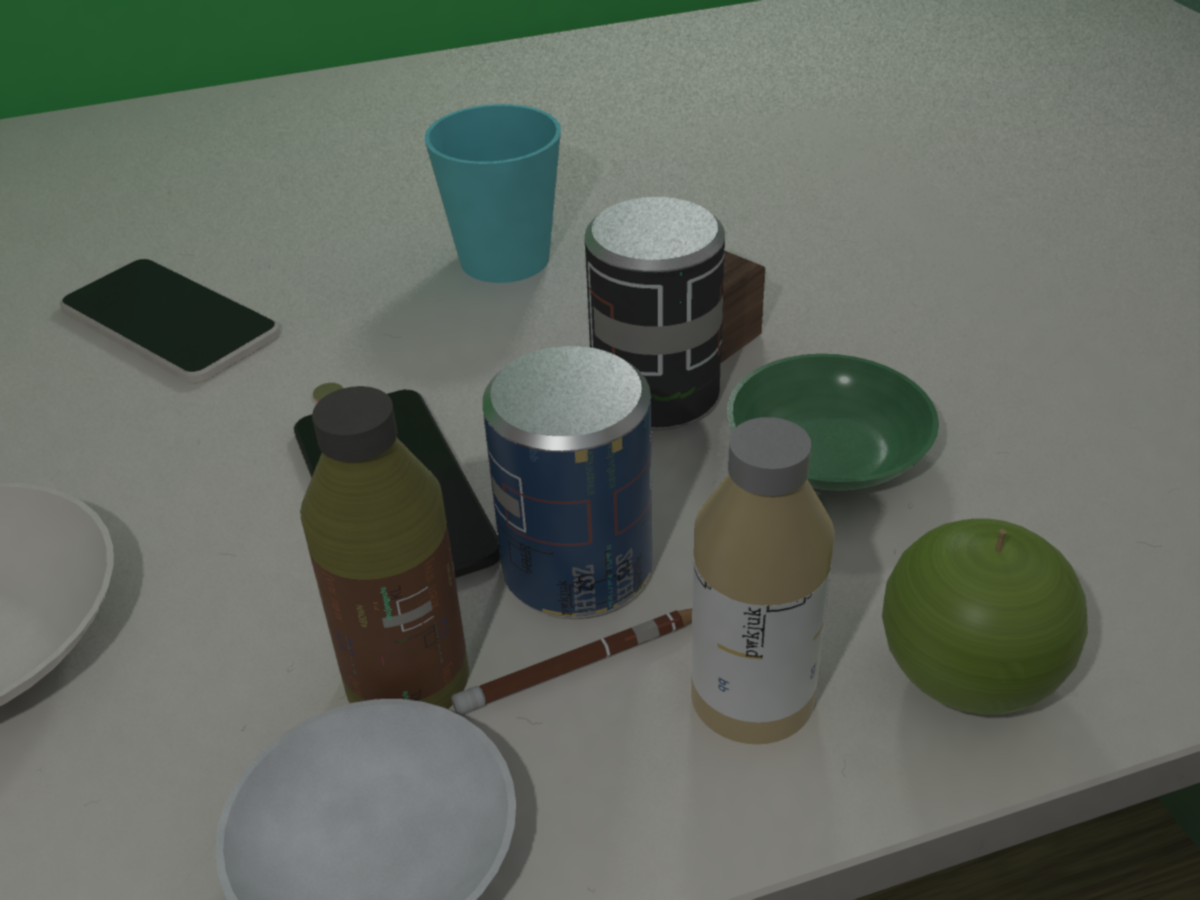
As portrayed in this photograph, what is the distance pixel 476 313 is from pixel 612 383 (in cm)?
26.9

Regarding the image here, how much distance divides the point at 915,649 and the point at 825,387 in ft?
0.74

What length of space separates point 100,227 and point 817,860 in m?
0.69

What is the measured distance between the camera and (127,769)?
52.3 cm

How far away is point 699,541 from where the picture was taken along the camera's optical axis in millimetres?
474

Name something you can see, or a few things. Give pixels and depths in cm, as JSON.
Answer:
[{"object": "bowl", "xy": [843, 415], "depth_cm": 68.6}, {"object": "bottle", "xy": [760, 588], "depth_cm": 46.2}]

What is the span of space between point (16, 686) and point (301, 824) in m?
0.14

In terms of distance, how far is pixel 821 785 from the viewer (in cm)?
50.5

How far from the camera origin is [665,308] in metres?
0.63

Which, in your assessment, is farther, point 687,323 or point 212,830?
point 687,323

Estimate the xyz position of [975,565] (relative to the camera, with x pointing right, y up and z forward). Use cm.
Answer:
(15.1, -4.6, 49.4)

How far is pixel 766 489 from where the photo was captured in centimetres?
44.6

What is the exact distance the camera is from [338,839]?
1.602 feet

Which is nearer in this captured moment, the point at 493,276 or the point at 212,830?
the point at 212,830

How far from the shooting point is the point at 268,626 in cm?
58.4

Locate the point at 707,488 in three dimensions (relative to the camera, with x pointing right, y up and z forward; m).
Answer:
(0.057, -0.020, 0.649)

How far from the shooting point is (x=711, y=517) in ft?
1.54

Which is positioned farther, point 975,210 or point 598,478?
point 975,210
